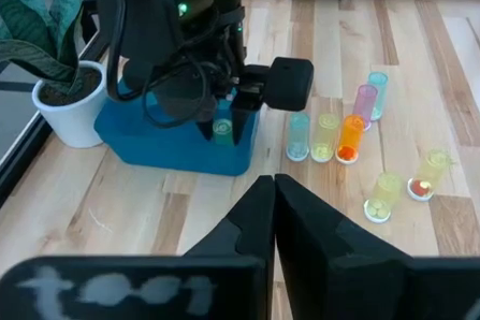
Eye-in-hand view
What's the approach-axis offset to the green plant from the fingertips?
29.3 cm.
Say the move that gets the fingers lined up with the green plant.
23.1 cm left; 0.6 cm up.
